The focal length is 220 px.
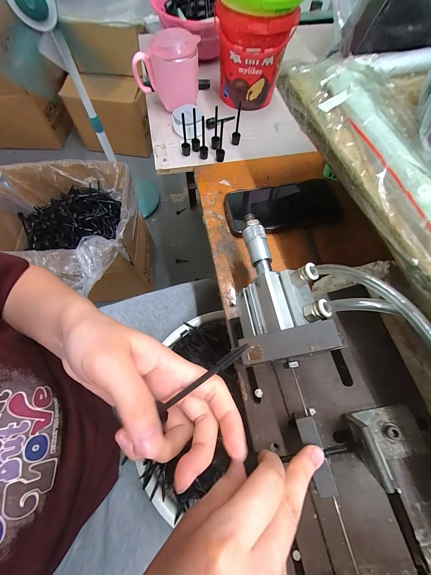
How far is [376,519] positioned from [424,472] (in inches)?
2.00

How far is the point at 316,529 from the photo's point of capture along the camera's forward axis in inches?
6.86

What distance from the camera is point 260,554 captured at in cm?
10.5

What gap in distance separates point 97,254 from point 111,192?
0.34m

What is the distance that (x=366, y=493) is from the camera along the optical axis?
0.17 meters

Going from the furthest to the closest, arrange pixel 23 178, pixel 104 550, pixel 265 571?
pixel 23 178 > pixel 104 550 > pixel 265 571

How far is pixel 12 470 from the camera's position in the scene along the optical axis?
0.19m

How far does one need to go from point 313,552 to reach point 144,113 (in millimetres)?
1580

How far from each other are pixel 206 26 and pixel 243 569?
2.358 feet

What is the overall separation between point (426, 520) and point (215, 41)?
2.483 feet

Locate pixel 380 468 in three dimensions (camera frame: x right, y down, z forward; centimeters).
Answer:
(10.4, 11.4, 13.9)

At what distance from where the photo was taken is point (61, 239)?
0.79m

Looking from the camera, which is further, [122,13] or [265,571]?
[122,13]

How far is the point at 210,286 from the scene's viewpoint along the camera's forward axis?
1.716 feet

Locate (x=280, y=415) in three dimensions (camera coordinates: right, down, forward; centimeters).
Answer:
(6.1, 12.0, 20.7)

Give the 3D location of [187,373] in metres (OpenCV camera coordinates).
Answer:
(-0.018, 0.058, 0.148)

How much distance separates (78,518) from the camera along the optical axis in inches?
10.29

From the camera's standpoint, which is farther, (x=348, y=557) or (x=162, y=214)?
(x=162, y=214)

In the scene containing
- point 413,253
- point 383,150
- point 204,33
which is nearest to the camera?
point 413,253

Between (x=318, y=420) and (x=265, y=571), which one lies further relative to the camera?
(x=318, y=420)

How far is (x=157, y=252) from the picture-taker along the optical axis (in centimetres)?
112.7

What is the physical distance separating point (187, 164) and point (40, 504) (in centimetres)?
45.4

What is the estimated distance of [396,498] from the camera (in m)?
0.17
